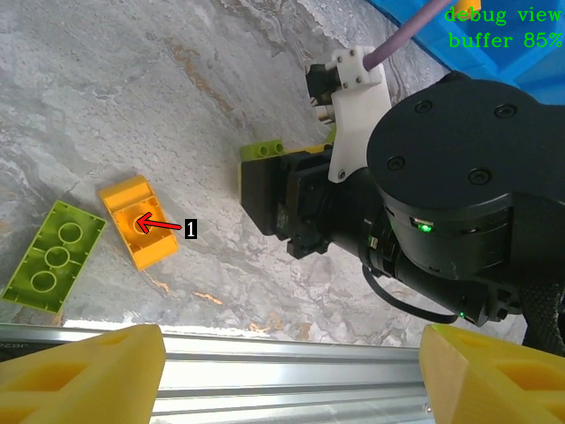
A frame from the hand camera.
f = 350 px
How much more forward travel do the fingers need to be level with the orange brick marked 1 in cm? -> ~14.2 cm.
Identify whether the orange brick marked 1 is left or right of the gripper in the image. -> Left.
